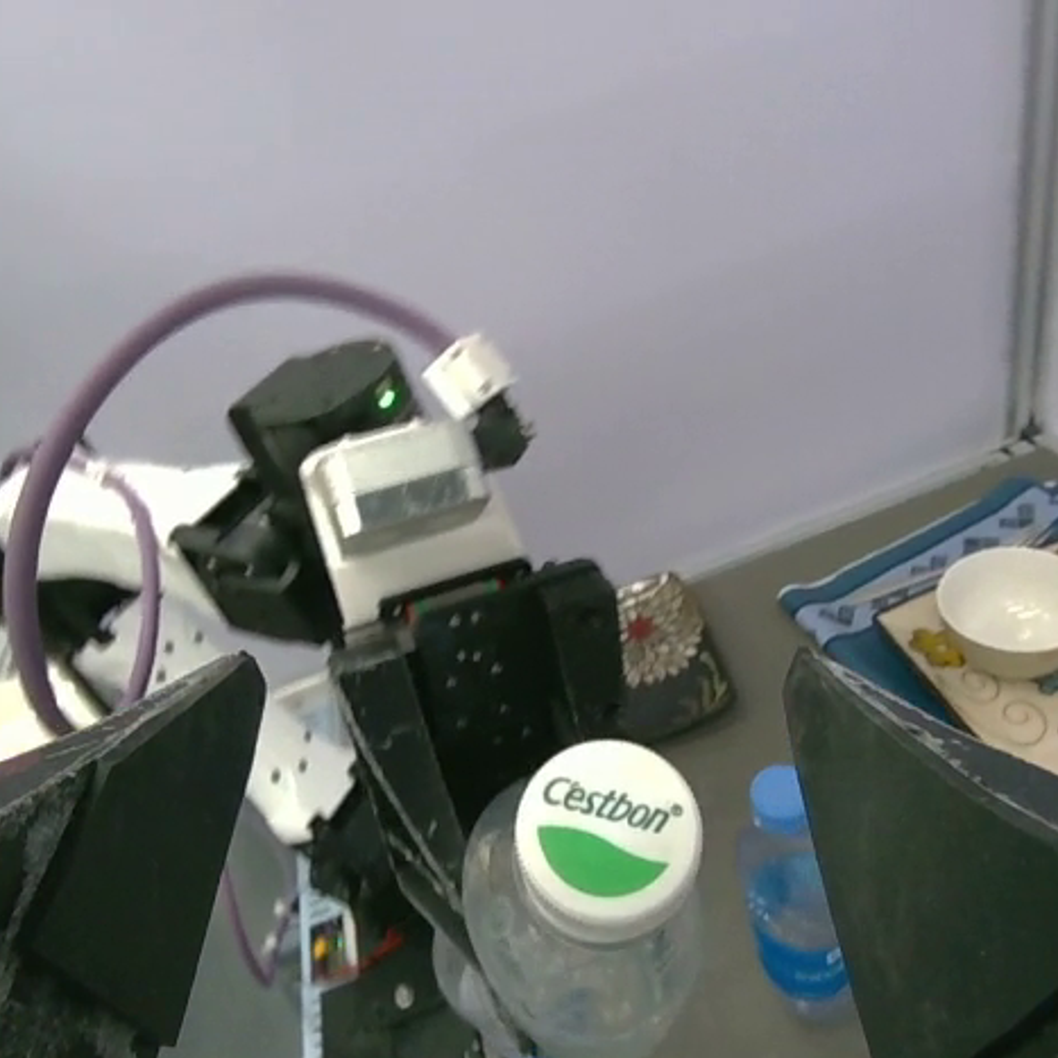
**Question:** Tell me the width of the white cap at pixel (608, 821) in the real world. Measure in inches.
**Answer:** I'd estimate 1.2 in.

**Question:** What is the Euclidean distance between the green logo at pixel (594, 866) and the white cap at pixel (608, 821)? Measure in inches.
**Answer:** Roughly 0.3 in in a straight line.

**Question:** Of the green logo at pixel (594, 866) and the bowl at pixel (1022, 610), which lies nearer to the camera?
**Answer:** The green logo is nearer.

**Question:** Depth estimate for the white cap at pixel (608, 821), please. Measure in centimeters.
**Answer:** I'd say 14.7 cm.

